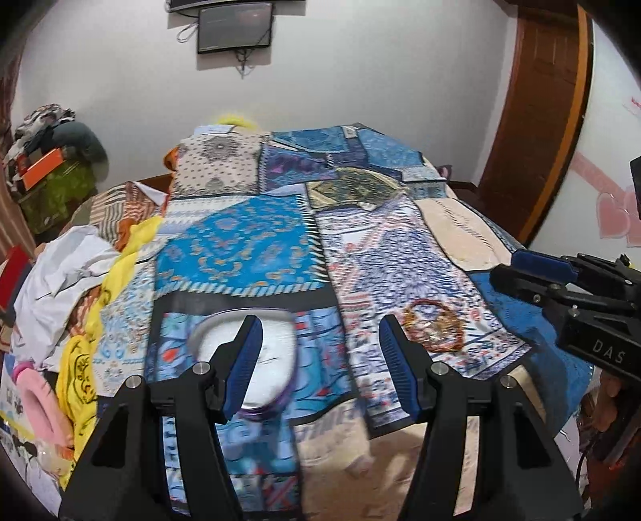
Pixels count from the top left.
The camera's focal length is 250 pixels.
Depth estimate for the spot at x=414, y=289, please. 23.9 centimetres
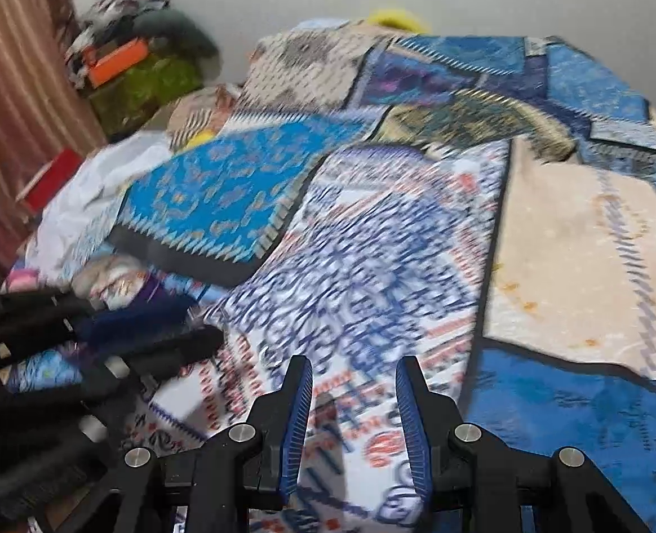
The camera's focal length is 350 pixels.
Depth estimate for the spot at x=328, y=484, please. 11.2 centimetres
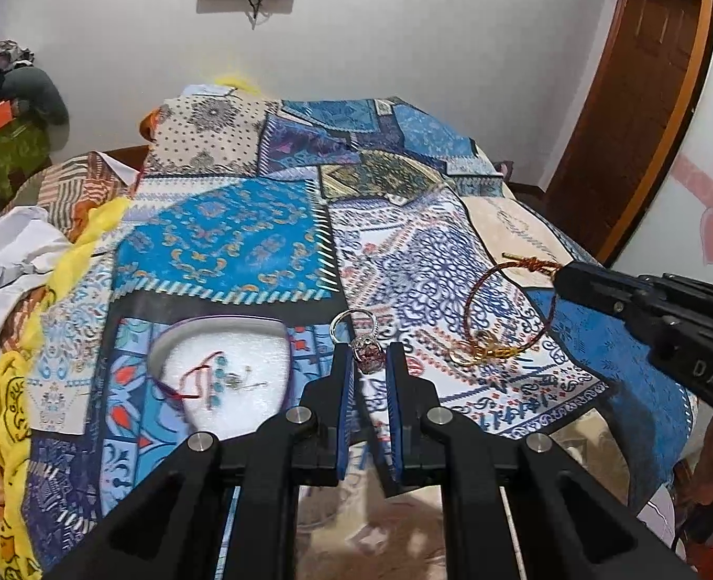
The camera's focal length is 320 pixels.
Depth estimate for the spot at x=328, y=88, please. 127.8 centimetres
